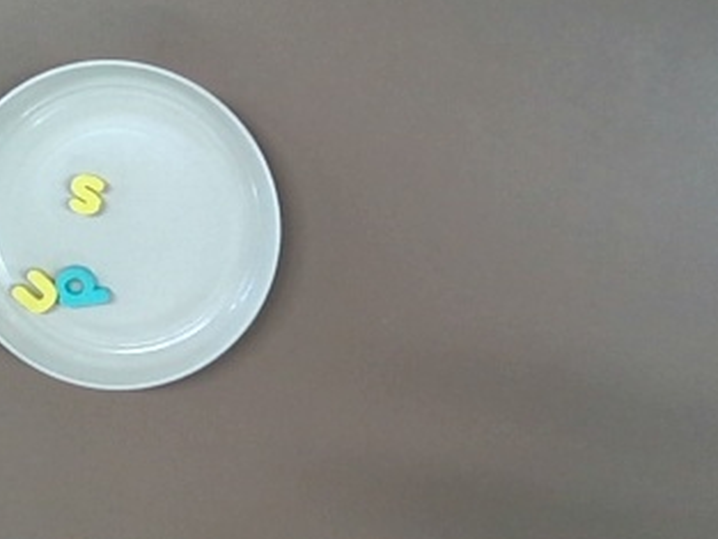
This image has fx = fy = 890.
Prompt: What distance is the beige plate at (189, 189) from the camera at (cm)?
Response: approx. 53.8 centimeters

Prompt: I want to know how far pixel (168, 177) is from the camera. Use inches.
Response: approx. 21.1 inches

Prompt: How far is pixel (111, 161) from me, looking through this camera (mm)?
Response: approx. 530 millimeters

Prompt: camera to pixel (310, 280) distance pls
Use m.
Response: approx. 0.562 meters

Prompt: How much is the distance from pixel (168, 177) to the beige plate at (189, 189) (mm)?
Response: approx. 14 millimeters

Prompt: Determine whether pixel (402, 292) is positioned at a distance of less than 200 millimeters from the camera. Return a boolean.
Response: false

